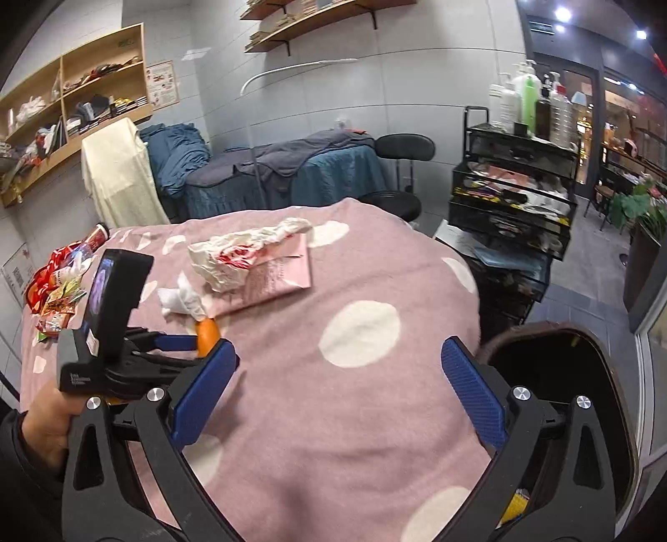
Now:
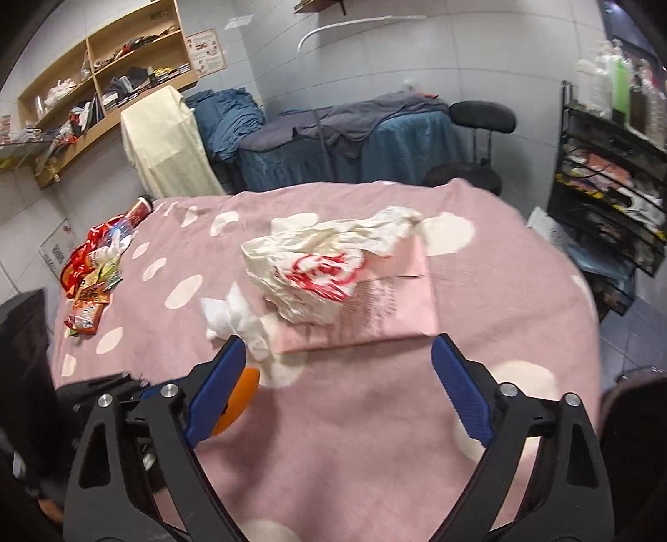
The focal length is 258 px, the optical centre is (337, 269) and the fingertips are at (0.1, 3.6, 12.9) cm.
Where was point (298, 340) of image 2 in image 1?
[224, 305]
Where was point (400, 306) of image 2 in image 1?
[286, 273]
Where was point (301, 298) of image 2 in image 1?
[224, 271]
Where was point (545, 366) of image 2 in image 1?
[390, 303]
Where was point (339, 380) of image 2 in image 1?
[250, 329]
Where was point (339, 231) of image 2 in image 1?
[252, 234]
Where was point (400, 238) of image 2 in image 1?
[287, 232]
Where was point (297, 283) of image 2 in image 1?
[222, 261]
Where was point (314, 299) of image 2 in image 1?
[231, 269]
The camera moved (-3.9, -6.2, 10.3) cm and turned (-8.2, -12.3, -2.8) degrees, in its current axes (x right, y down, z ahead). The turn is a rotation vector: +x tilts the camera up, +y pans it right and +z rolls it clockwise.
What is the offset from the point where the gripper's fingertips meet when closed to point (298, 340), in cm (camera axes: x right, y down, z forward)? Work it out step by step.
In image 1: (224, 305)
Lens distortion: small
Corrected for the turn = (224, 305) rotated by (8.2, 12.3, 2.8) degrees = (285, 263)
Disparity in y = 263 - 340 = -77 px
Pixels from centre = 263 - 269 = -6 px
Depth = (focal length · move down - pixels from centre · move ahead) / disparity = (258 · (-6.2) - (-6) · 10.3) / (-77) = (-1599.6 - (-61.8)) / (-77) = -1537.8 / (-77) = 20.0 cm
Right of the camera ≈ -3.2 cm
Down from the camera ≈ 5.7 cm
Offset = (right, down, depth) - fingertips = (-3.2, 5.7, 20.0) - (0.1, 3.6, 12.9) = (-3.3, 2.1, 7.1) cm
Would the fingertips close on that exact spot? no
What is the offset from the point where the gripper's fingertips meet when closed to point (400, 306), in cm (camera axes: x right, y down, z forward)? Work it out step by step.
In image 1: (286, 273)
Lens distortion: small
Corrected for the turn = (286, 273) rotated by (8.2, 12.3, 2.8) degrees = (343, 235)
Disparity in y = 235 - 306 = -71 px
Pixels from centre = 235 - 269 = -34 px
Depth = (focal length · move down - pixels from centre · move ahead) / disparity = (258 · (-6.2) - (-34) · 10.3) / (-71) = (-1599.6 - (-350.2)) / (-71) = -1249.4 / (-71) = 17.6 cm
Right of the camera = (x - centre x) · depth / focal length = (400 - 337) · 17.6 / 258 = 4.3 cm
Down from the camera = (y - centre y) · depth / focal length = (306 - 269) · 17.6 / 258 = 2.5 cm
Offset = (right, down, depth) - fingertips = (4.3, 2.5, 17.6) - (0.1, 3.6, 12.9) = (4.2, -1.1, 4.7) cm
Would the fingertips close on that exact spot? no
